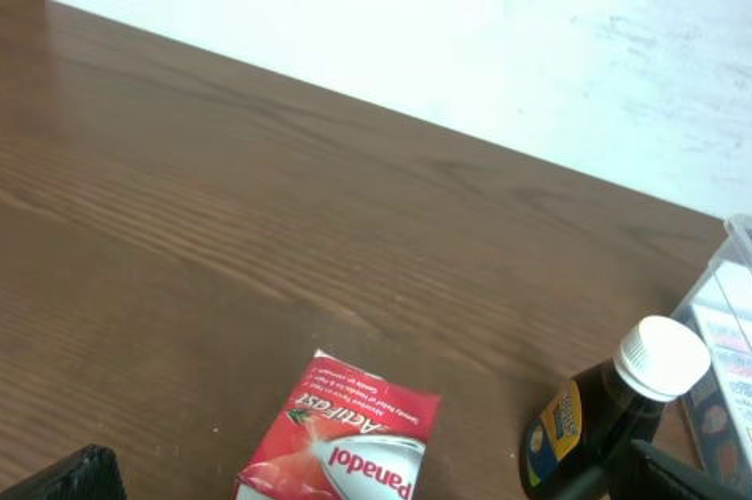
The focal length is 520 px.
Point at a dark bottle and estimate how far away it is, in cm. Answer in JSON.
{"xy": [603, 413], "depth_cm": 22.3}
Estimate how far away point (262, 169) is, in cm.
44.6
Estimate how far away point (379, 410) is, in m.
0.246
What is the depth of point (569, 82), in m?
0.533
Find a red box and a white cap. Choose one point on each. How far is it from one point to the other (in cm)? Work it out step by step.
Red box: pixel (327, 478), depth ≈ 21.7 cm
White cap: pixel (663, 360), depth ≈ 20.2 cm
Offset in the image plane ≈ 14.3 cm
Depth offset = 21.7 - 20.2 = 1.5 cm
Straight-line distance = √(offset in the image plane² + depth offset²) = √(14.3² + 1.5²) = 14.4 cm
